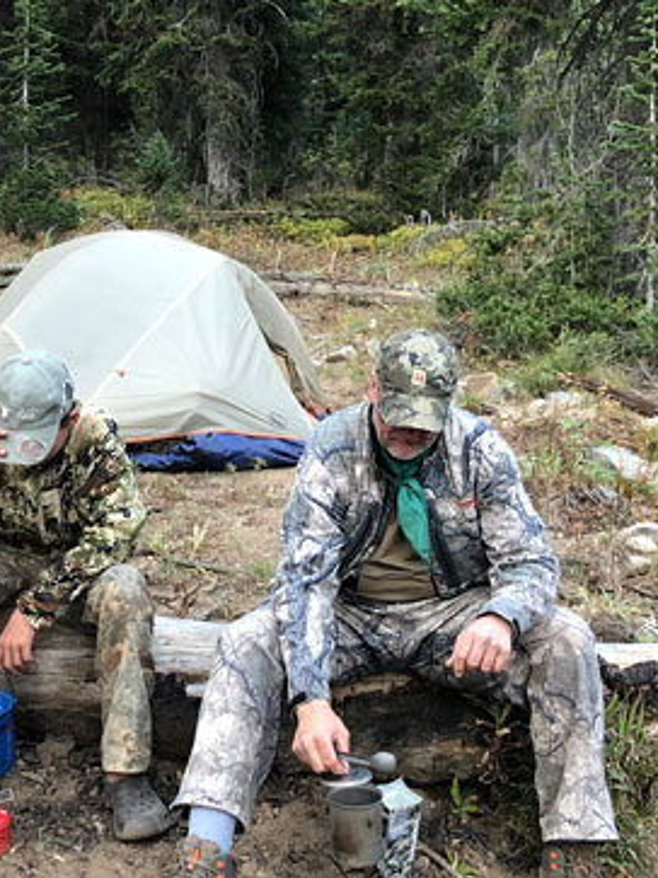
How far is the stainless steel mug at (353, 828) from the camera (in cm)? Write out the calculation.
Opposite edges: (356, 785), (356, 871)
True size ~ 23.3 cm
Apparent size = 871 - 785 = 86 px
Focal length ~ 1090 px
Depth = focal length * true size / apparent size = 1090 * 23.3 / 86 = 295.3 cm
